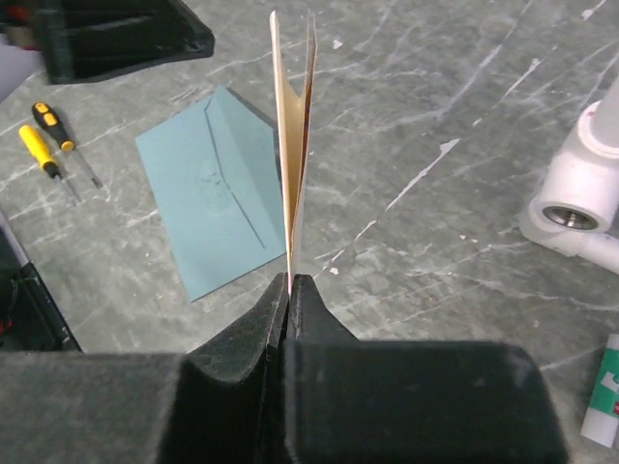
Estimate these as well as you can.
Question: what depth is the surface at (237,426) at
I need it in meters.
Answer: 0.05

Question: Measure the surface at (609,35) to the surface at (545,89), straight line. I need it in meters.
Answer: 0.08

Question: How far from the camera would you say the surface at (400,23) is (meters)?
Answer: 0.46

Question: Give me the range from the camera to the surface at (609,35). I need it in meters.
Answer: 0.40

